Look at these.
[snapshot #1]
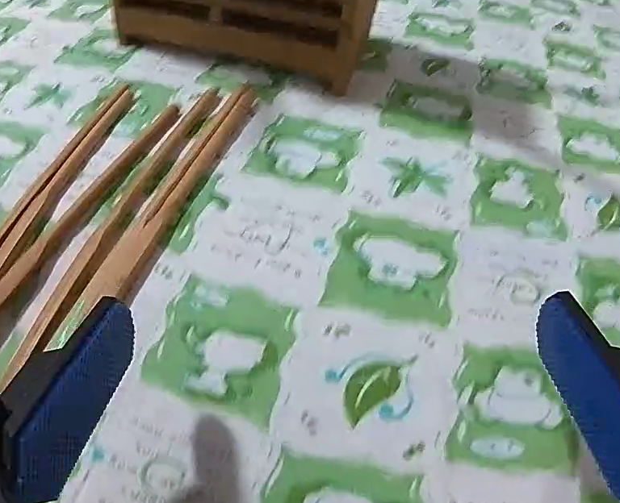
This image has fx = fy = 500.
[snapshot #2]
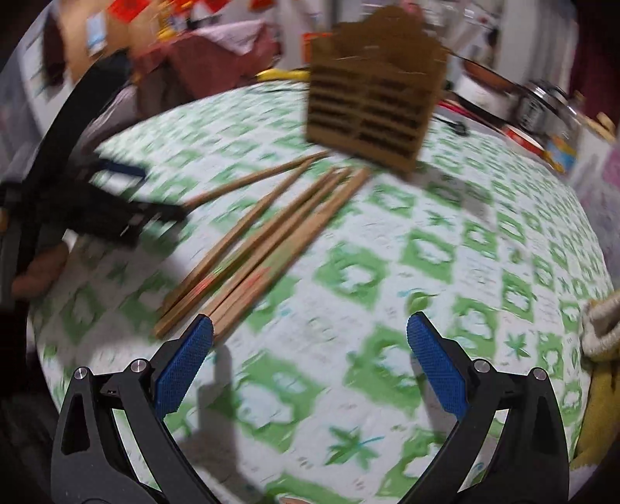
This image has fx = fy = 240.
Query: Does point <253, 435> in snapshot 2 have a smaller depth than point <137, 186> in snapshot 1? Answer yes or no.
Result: Yes.
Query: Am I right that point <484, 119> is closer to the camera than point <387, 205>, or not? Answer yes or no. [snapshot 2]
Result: No.
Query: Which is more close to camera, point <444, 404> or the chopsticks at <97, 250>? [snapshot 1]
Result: point <444, 404>
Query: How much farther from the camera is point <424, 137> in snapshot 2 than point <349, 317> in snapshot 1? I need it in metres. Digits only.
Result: 0.039
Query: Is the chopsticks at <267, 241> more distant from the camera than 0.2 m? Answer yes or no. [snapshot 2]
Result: No.
